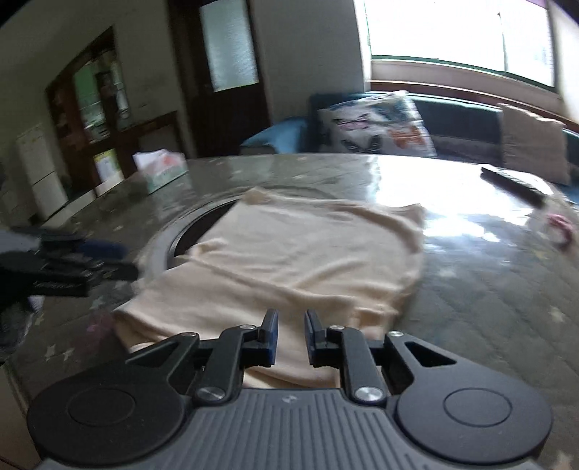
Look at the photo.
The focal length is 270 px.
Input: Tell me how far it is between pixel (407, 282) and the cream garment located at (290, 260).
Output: 0.129 m
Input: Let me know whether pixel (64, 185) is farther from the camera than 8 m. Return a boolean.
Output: false
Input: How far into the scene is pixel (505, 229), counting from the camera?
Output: 0.289 m
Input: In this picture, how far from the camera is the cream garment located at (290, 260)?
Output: 0.298 m
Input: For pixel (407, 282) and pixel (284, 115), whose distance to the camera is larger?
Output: pixel (284, 115)
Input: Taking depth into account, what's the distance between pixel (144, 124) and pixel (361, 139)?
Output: 1.888 m
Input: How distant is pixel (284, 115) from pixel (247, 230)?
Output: 1.882 m
